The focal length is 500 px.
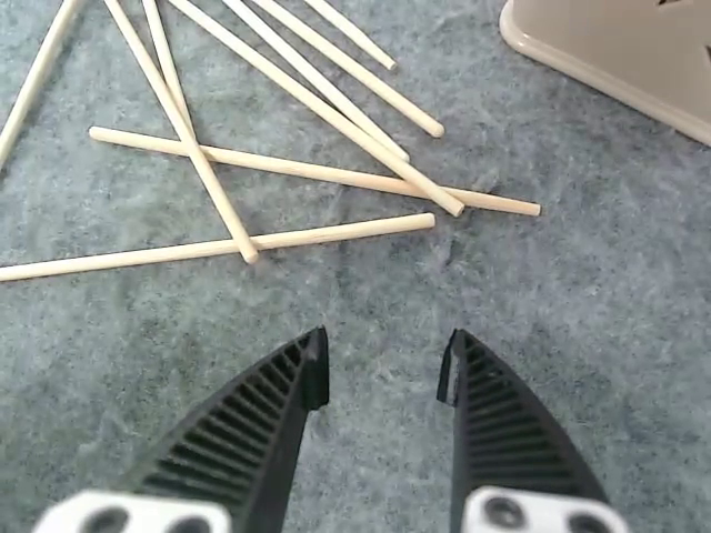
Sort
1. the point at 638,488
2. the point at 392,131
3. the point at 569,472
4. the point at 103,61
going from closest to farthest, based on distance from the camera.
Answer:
the point at 569,472 → the point at 638,488 → the point at 392,131 → the point at 103,61

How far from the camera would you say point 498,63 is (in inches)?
8.55

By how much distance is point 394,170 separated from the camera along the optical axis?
20.0 centimetres

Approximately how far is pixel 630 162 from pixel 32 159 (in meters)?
0.252

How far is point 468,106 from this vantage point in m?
0.211

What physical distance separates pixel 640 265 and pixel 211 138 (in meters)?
0.179

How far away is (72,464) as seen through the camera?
178 millimetres

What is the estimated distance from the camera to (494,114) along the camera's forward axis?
0.209 metres

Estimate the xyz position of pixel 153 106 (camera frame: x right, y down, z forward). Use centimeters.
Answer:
(-9.5, -7.2, 22.4)

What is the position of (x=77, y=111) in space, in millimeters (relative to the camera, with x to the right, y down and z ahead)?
(-131, -70, 227)

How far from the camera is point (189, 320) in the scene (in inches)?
7.51

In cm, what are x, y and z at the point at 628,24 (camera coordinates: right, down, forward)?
(9.2, -8.6, 17.8)

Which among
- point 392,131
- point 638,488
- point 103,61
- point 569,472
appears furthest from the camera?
point 103,61

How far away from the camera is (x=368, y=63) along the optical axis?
0.222 m

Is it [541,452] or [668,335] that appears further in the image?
[668,335]

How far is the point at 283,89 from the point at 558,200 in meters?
0.125

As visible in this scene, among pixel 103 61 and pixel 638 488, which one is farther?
pixel 103 61

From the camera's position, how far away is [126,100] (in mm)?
226

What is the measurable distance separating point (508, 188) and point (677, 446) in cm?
10.7

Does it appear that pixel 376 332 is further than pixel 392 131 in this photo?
No

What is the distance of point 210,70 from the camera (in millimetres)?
228

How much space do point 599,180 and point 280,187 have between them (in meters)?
0.126

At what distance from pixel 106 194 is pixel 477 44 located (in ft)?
0.565
